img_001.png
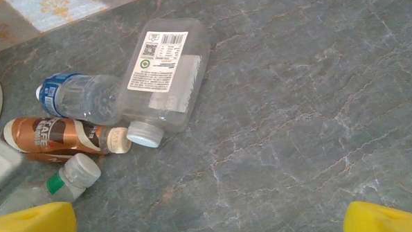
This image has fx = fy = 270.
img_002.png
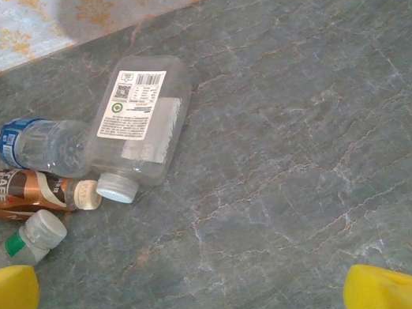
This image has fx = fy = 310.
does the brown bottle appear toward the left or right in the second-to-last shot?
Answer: left
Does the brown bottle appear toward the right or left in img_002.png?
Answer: left
